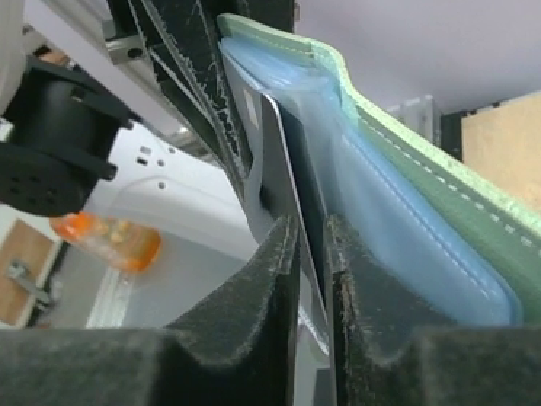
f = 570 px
Say the depth of the point at [246, 211]. A rough figure will do. Use a full sentence. -> From where the picture was taken, the point at [246, 211] is about 21 centimeters away.
The point at [386, 172] further away than the point at [210, 211]? Yes or no? -> No
Out of the point at [153, 325] and the point at [0, 102], which is closer in? Use a full sentence. -> Checking the point at [153, 325] against the point at [0, 102], the one with less depth is the point at [0, 102].
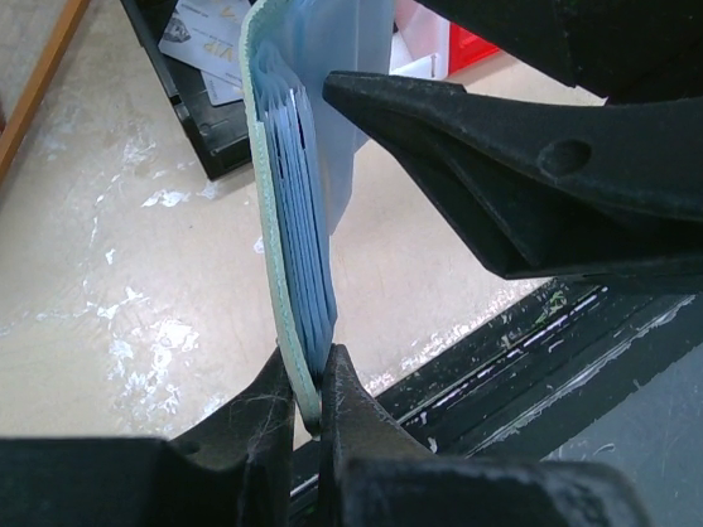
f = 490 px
Say the depth of the point at [9, 116]. A rough figure will do. Use a full sentence. -> From where the picture was taken, the point at [9, 116] is about 41 centimeters away.
The point at [518, 198] further away than the point at [388, 262]? Yes or no? -> No
